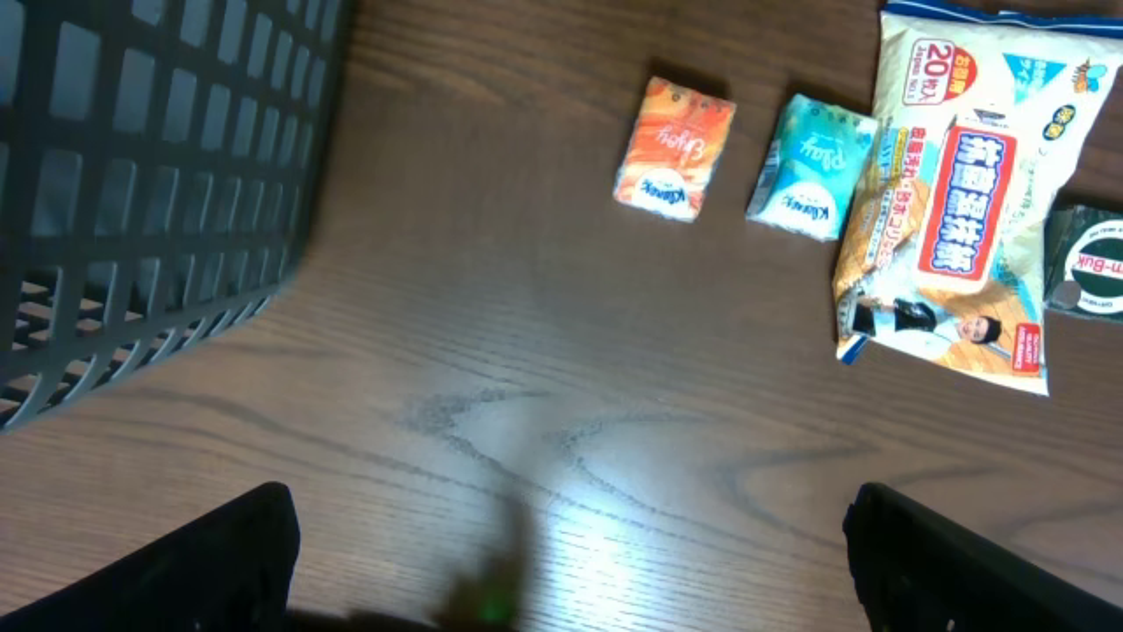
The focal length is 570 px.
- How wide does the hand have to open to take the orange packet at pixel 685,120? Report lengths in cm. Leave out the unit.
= 5.2
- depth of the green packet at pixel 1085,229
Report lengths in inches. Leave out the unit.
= 13.1
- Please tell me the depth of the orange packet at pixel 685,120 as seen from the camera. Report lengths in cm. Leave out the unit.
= 32.8
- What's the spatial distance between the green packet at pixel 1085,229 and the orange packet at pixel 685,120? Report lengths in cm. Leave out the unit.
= 24.6
